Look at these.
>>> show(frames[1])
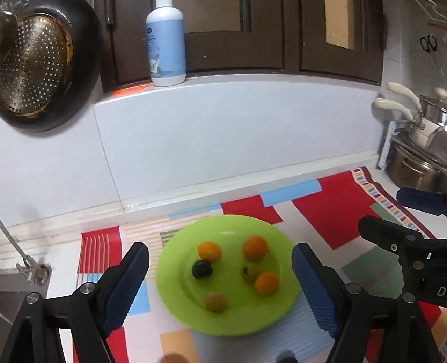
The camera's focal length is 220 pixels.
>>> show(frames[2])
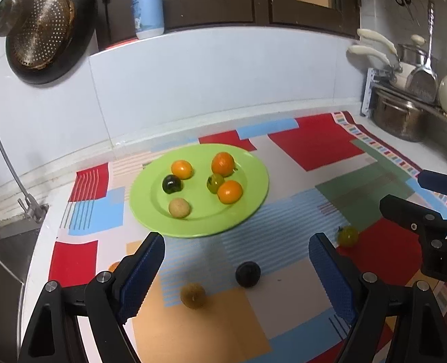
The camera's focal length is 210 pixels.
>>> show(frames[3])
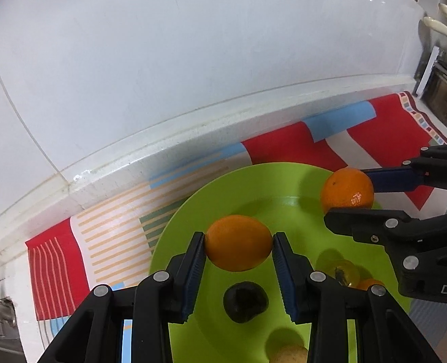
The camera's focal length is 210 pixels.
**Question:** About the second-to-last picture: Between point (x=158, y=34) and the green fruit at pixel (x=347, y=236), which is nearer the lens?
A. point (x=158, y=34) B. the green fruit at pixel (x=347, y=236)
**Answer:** B

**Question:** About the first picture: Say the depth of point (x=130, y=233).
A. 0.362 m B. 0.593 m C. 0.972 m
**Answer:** A

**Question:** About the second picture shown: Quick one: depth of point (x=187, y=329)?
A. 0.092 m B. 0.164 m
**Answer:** B

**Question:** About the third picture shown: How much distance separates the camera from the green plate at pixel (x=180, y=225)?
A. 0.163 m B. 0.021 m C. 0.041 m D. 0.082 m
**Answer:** A

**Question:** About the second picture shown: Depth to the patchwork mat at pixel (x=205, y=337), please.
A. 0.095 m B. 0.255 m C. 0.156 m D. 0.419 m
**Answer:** C

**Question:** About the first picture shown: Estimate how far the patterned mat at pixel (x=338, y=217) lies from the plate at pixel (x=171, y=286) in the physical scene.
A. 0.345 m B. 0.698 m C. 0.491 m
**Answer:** A

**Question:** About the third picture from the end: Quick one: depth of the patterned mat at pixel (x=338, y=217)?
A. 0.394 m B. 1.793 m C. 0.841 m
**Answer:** A

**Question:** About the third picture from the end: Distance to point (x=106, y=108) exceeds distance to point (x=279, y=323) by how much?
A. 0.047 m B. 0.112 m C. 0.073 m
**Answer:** A

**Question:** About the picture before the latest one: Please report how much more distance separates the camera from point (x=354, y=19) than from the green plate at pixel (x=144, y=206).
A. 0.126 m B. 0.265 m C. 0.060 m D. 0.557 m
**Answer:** A

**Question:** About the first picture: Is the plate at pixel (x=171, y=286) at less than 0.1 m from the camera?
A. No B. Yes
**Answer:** A

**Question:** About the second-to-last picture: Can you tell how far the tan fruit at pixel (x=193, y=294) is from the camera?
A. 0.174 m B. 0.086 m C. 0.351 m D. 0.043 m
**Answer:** A

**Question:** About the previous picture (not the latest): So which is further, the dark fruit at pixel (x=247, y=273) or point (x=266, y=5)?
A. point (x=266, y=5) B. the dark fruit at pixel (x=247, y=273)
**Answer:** A

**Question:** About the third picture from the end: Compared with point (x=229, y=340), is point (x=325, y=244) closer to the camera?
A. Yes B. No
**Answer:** B

